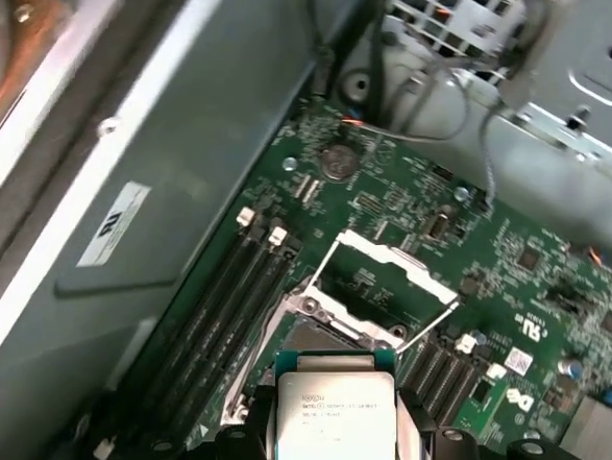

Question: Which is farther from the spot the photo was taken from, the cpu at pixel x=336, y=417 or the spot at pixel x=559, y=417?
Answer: The spot at pixel x=559, y=417 is further away.

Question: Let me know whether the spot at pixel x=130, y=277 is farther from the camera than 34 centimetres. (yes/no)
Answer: no

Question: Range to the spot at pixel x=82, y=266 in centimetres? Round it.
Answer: I'd estimate 13 centimetres.

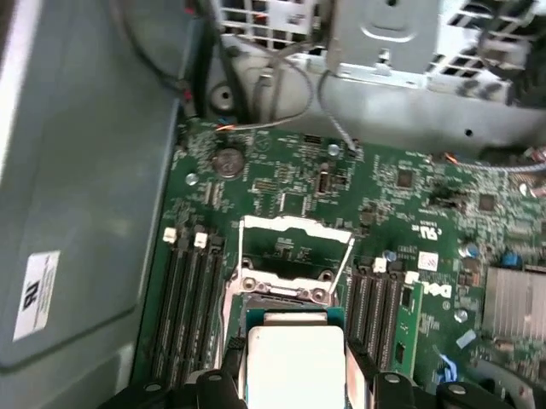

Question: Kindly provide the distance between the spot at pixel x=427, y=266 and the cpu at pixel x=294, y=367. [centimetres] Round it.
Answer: It's about 13 centimetres.

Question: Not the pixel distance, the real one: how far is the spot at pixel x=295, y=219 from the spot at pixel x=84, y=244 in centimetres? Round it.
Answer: I'd say 10 centimetres.

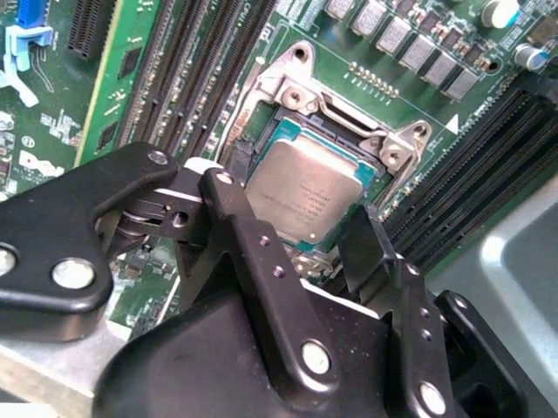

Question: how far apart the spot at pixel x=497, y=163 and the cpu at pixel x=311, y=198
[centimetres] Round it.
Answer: ~8 centimetres

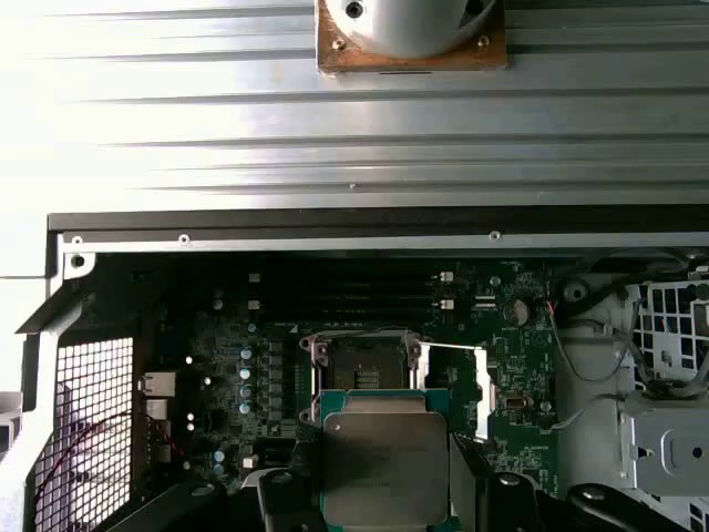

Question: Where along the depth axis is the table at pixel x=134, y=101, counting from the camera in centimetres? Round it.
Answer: 38 centimetres from the camera.

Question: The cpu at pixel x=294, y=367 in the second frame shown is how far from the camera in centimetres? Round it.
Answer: The depth is 14 centimetres.

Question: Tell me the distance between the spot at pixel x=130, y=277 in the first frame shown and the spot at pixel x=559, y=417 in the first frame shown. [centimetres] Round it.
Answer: Somewhere around 24 centimetres.

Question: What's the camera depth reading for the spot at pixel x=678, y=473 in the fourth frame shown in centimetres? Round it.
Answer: 24 centimetres, roughly.

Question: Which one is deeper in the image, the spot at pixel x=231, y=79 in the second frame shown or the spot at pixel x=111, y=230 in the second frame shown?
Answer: The spot at pixel x=231, y=79 in the second frame shown is further away.

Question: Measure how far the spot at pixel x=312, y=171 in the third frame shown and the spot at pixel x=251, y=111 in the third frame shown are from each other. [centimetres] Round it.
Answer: That's roughly 3 centimetres.

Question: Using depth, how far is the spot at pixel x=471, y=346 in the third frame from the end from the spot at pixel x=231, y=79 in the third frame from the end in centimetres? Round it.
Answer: The distance is about 25 centimetres.

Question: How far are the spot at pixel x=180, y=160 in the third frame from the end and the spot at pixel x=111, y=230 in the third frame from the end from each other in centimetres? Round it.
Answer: I'd say 8 centimetres.

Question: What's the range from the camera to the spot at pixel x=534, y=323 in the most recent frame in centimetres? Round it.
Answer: Close to 33 centimetres.

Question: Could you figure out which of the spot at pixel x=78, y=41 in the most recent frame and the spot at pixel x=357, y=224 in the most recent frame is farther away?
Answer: The spot at pixel x=78, y=41 in the most recent frame sits farther back.

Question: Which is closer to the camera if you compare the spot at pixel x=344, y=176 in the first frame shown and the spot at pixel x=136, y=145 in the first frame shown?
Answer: The spot at pixel x=136, y=145 in the first frame shown is nearer.

